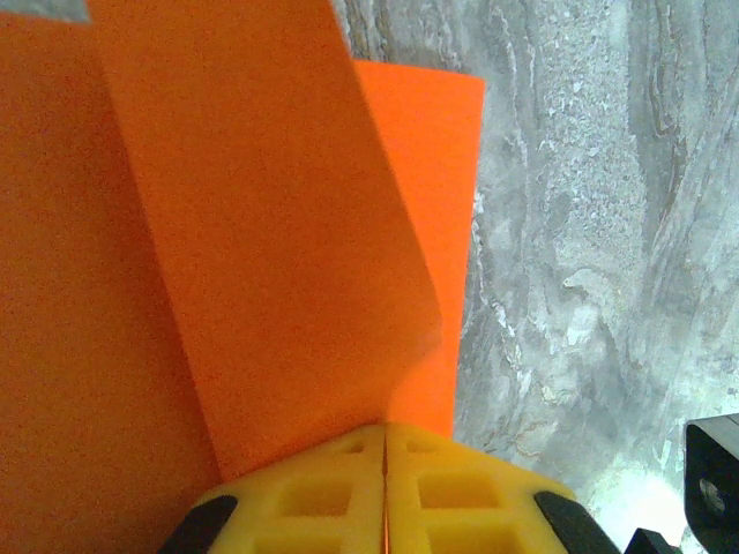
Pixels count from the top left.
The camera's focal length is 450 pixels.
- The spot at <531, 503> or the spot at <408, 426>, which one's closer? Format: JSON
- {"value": "spot at <531, 503>"}
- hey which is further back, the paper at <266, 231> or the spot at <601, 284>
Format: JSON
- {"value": "spot at <601, 284>"}
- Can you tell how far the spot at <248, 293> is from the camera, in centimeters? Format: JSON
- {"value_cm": 6.4}
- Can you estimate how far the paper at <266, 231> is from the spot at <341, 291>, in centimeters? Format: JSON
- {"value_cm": 1.7}
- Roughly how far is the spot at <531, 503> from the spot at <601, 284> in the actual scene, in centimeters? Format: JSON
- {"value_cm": 11.9}
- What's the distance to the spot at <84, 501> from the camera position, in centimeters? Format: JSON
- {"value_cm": 5.8}
